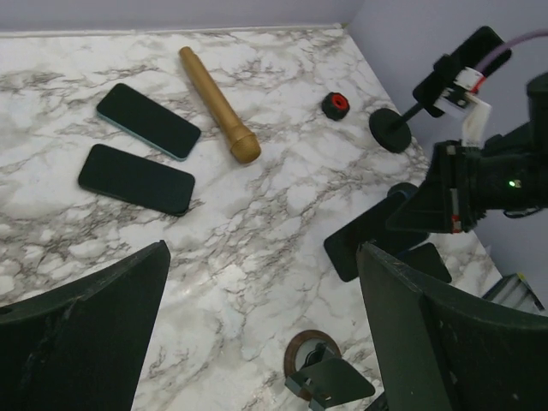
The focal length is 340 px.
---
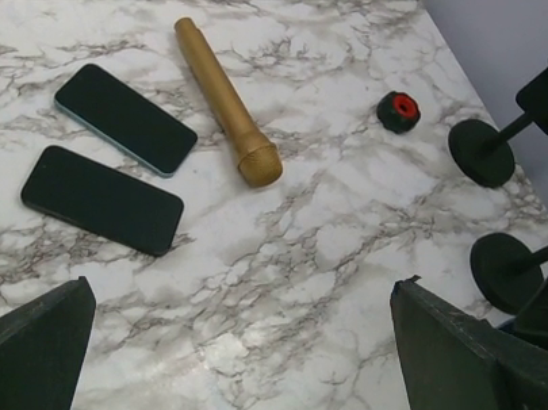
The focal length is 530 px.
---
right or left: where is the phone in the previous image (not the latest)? left
